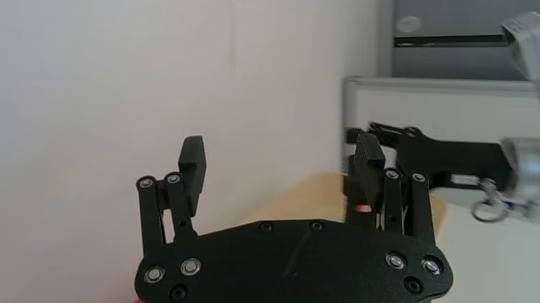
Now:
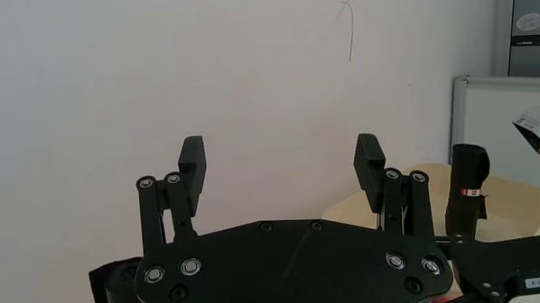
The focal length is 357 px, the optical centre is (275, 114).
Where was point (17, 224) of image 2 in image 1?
out of view
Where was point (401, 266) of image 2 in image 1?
on the gripper
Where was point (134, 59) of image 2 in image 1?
out of view
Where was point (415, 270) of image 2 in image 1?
on the gripper
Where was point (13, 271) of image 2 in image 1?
out of view
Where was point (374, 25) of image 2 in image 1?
[258, 18]
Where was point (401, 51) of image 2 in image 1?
[289, 49]
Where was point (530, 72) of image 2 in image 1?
[411, 73]
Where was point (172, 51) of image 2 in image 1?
out of view
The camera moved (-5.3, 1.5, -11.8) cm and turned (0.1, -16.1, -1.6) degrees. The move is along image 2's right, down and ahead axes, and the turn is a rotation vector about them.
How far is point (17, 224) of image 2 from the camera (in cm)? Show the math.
Same point in image 1: out of view, so can't triangulate
Depth by eye ≈ 35.1 cm
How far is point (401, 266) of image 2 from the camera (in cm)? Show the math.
Same point in image 1: it moves with the camera, so can't triangulate
Depth by eye ≈ 10.9 cm
